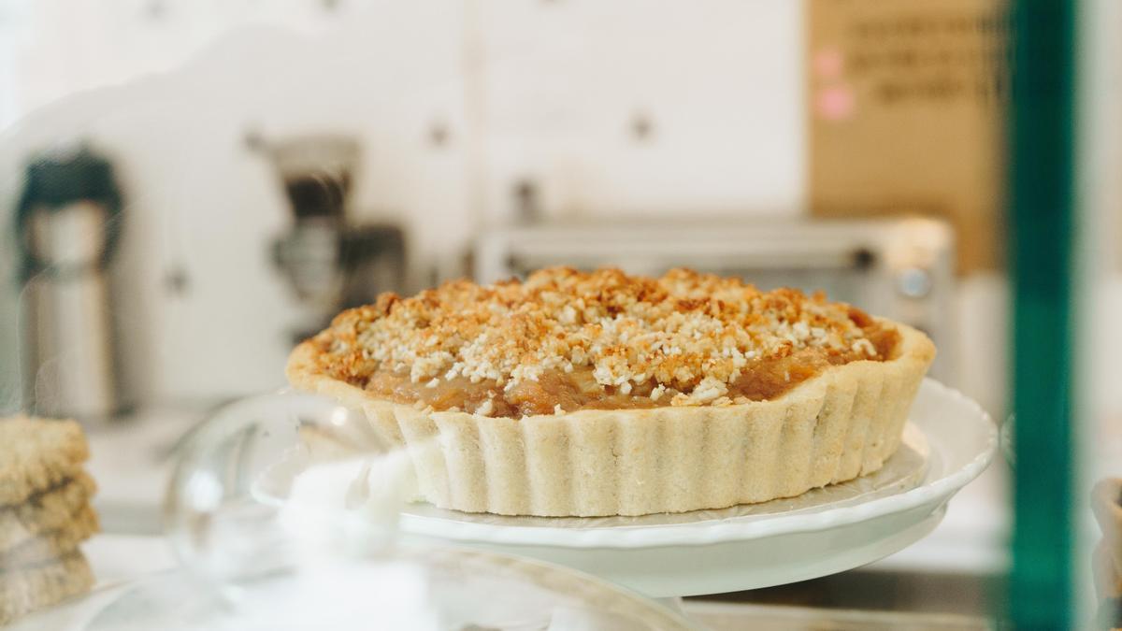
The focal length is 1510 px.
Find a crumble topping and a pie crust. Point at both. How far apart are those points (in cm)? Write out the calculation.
Crumble topping: pixel (596, 335), depth ≈ 62.8 cm
Pie crust: pixel (650, 445), depth ≈ 59.4 cm
Offset in the image plane ≈ 4.7 cm
Depth offset = 62.8 - 59.4 = 3.4 cm
Distance = √(offset in the image plane² + depth offset²) = √(4.7² + 3.4²) = 5.8 cm
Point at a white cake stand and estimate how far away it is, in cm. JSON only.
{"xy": [755, 528], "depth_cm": 51.8}
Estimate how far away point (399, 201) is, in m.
0.65
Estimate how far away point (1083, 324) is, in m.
0.44
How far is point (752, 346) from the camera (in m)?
0.63
